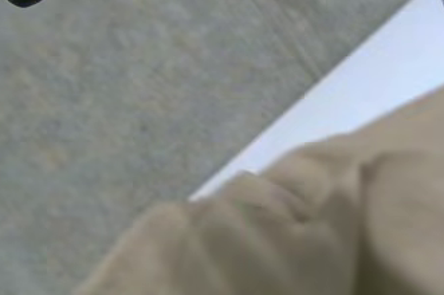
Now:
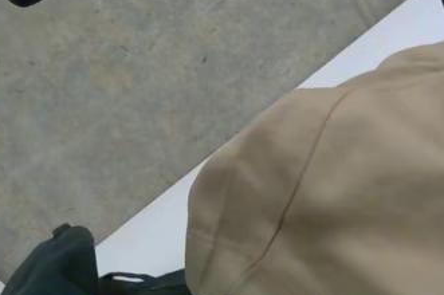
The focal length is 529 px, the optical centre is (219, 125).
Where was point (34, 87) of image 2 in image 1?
out of view
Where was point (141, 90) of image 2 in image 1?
[78, 164]
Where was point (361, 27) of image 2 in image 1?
[308, 83]
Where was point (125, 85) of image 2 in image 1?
[61, 160]
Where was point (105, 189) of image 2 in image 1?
[46, 270]
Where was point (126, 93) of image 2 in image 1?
[63, 168]
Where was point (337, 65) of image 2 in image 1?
[284, 124]
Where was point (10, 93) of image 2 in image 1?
out of view
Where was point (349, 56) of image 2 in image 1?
[296, 115]
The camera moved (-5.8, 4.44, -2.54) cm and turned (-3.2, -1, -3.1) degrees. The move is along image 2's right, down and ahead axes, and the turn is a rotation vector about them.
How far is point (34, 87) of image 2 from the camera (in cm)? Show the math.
Match in image 1: out of view, so can't triangulate
Depth ≈ 59.0 cm
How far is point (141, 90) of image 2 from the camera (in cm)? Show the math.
Match in image 1: (78, 164)
Lens distortion: small
Corrected for the turn = (78, 164) rotated by (3.2, 1, 3.1) degrees = (87, 127)
Parallax in x = 87 - 141 = -54 px
Pixels from centre = 87 - 219 = -132 px
Depth = (focal length * move right - pixels from centre * move ahead) / parallax = (529 * (-5.8) - (-132) * (-2.54)) / (-54) = (-3068.2 - 335.28) / (-54) = -3403.48 / (-54) = 63.0 cm
